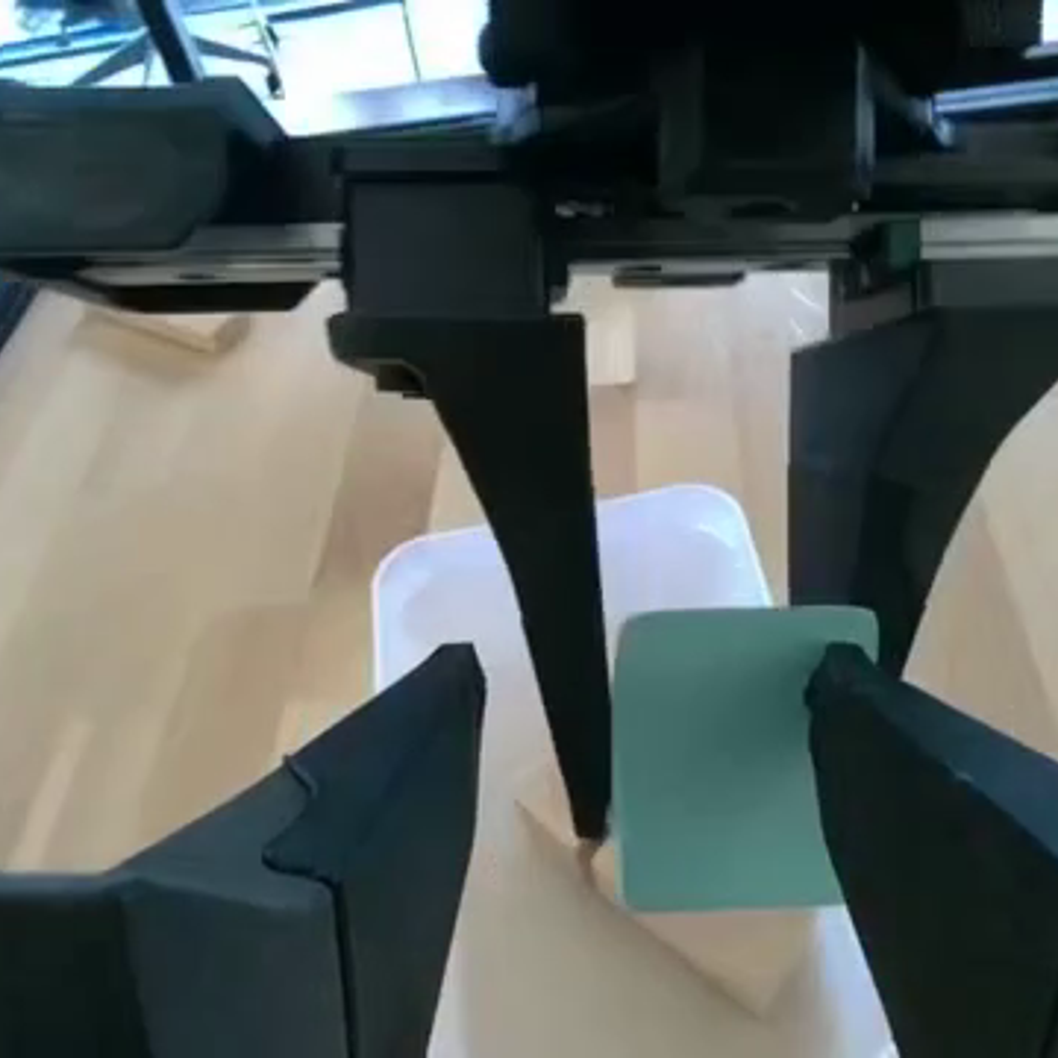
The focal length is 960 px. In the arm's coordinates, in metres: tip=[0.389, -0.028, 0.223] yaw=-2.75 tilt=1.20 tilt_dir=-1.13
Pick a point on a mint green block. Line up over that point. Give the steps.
Mint green block: at (715, 792)
Going straight down, the gripper lands at: (648, 788)
Error right in the image ≈ 0.008 m
Error up in the image ≈ 0.000 m
Image right, in the arm's axes = (cos(yaw), sin(yaw)) = (cos(-2.75), sin(-2.75)) = (-0.924, -0.382)
Image up, in the arm's axes = (-sin(yaw), cos(yaw)) = (0.382, -0.924)
Move = error right × image right + error up × image up = 0.008 × (-0.924, -0.382) + 0.000 × (0.382, -0.924) = (-0.007, -0.003) m
New position = tip + move = (0.389, -0.028) + (-0.007, -0.003) = (0.382, -0.031) m
Length of the move = √((-0.007)² + (-0.003)²) = 0.008 m
Already lined up (within 0.02 m)? 0.008 < 0.02, so yes
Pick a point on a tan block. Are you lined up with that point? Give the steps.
Tan block: at (742, 950)
Going straight down, the gripper lands at: (648, 788)
Error right in the image ≈ 0.021 m
Error up in the image ≈ 0.056 m, ignoring height (the point only appears below the landing spot because of the viewpoint)
Image right, in the arm's axes = (cos(yaw), sin(yaw)) = (cos(-2.75), sin(-2.75)) = (-0.924, -0.382)
Image up, in the arm's axes = (-sin(yaw), cos(yaw)) = (0.382, -0.924)
Move = error right × image right + error up × image up = 0.021 × (-0.924, -0.382) + 0.056 × (0.382, -0.924) = (0.002, -0.060) m
New position = tip + move = (0.389, -0.028) + (0.002, -0.060) = (0.391, -0.088) m
Length of the move = √(0.002² + (-0.060)²) = 0.060 m
Lined up (within 0.02 m)? 0.060 ≥ 0.02, so no
